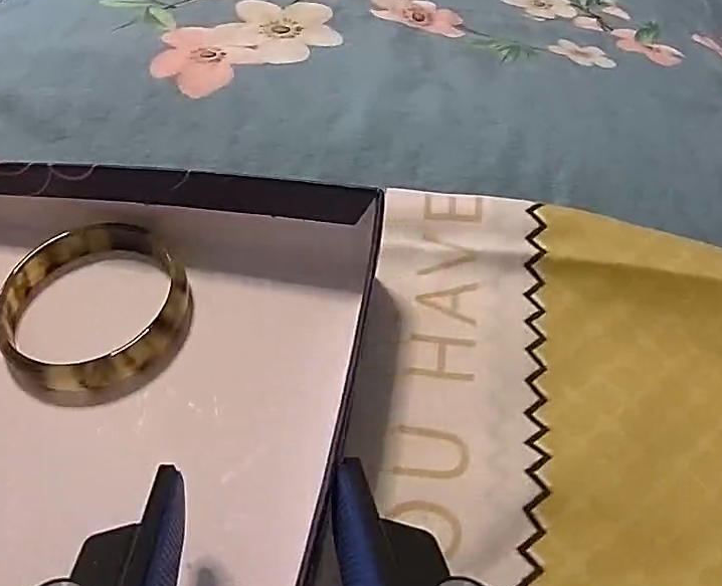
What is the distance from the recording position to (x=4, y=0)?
50.1cm

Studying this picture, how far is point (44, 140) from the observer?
37.0 cm

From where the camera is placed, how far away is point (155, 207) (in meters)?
0.187

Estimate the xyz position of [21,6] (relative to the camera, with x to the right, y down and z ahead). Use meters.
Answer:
(-0.299, -0.274, 0.464)

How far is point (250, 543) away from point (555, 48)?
487mm

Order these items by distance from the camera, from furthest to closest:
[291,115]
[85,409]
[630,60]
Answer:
[630,60] → [291,115] → [85,409]

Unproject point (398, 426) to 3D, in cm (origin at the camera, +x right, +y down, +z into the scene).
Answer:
(1.0, 3.4, 15.8)

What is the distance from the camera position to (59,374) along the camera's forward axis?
0.157m

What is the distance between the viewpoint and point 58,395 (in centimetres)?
15.8

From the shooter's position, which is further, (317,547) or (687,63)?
(687,63)

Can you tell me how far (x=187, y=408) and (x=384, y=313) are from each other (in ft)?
0.206

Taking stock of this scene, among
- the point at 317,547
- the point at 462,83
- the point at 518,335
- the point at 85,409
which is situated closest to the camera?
the point at 317,547

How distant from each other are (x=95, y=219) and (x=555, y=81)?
1.187ft

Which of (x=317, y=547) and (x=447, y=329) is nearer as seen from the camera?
(x=317, y=547)

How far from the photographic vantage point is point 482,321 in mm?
180

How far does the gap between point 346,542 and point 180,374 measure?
82 mm

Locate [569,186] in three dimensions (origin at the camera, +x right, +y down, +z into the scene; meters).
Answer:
(0.122, -0.062, 0.341)

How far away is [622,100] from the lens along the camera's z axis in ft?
1.403

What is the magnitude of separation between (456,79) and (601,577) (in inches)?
13.86

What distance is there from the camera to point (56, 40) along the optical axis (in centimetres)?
41.1

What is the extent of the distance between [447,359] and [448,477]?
3.6cm

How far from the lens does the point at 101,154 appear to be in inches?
14.29

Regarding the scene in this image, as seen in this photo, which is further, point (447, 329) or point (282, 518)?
point (447, 329)
